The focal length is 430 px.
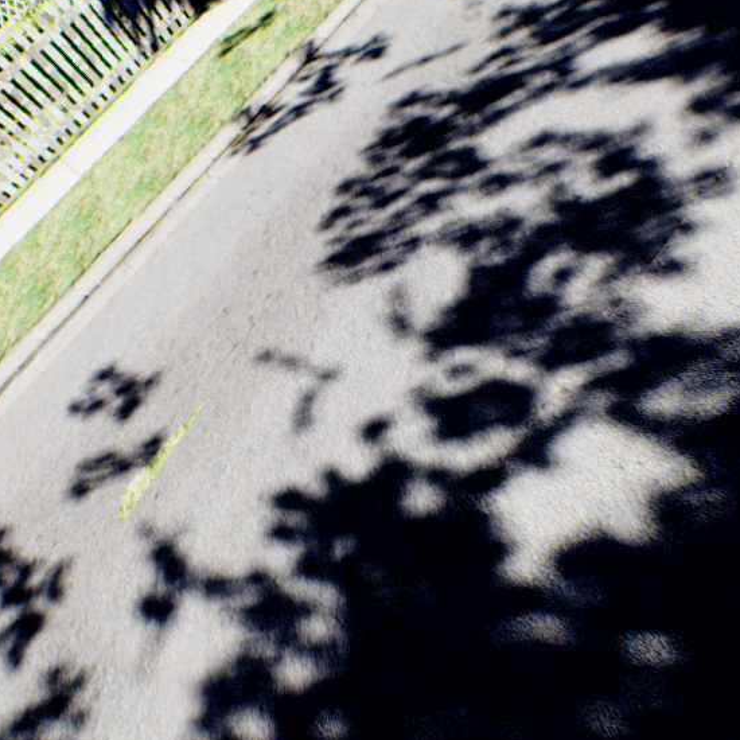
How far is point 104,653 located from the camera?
272 cm

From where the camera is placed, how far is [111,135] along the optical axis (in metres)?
5.88

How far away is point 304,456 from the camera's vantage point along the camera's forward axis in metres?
2.76

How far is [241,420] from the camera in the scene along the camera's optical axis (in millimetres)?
3067

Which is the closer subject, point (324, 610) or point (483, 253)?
point (324, 610)

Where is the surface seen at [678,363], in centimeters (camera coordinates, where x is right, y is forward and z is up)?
(154, 219, 3)

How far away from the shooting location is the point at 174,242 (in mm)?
4349

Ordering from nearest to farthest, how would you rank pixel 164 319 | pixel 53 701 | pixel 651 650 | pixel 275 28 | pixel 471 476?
pixel 651 650 < pixel 471 476 < pixel 53 701 < pixel 164 319 < pixel 275 28

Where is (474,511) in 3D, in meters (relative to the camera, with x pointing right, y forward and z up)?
(0.53, 2.26, -0.72)

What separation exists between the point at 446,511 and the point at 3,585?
3.41 metres

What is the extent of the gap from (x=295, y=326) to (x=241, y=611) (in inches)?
73.5

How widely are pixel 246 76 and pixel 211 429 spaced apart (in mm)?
4482

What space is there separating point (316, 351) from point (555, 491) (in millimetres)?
1733

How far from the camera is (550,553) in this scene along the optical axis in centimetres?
206

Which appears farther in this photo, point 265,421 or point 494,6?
point 494,6

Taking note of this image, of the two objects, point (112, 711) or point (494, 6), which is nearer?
point (112, 711)

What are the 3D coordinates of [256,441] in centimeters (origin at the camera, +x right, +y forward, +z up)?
(-78, 294, -49)

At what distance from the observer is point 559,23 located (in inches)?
139

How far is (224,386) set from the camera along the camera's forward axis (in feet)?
10.7

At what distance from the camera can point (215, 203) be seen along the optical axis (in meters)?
4.36

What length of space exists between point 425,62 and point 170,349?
360 cm

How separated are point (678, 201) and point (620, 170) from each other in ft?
1.38

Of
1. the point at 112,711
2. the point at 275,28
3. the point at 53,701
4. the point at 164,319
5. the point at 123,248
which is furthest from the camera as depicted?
the point at 275,28
